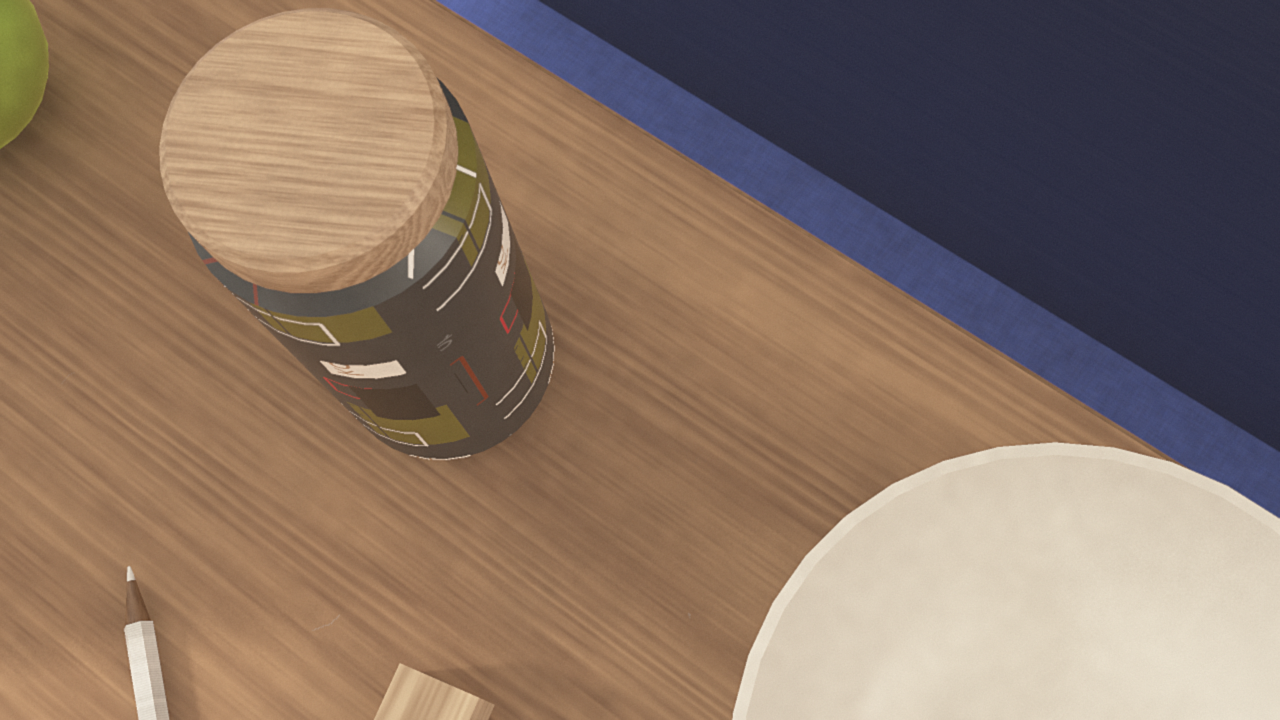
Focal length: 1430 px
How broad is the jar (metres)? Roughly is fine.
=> Around 0.06m.
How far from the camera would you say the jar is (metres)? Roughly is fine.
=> Around 0.27m.
